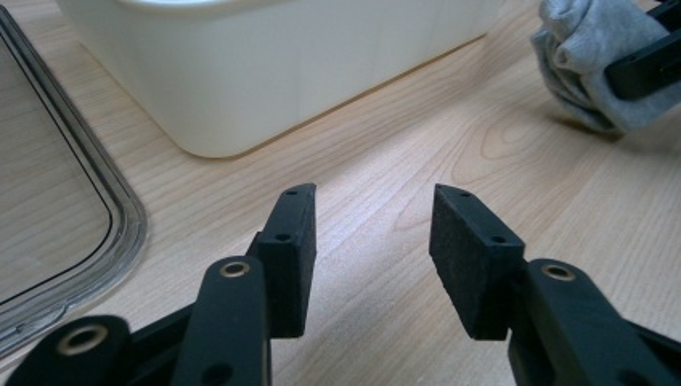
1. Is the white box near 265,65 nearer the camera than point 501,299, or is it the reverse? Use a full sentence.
Between point 501,299 and the white box near 265,65, the nearer to the camera turns out to be point 501,299.
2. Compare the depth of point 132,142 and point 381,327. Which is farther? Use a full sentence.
Comparing how far point 132,142 and point 381,327 are from the camera, the farther is point 132,142.
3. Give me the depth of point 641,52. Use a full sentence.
Relative to the camera, point 641,52 sits at a depth of 17.3 centimetres.
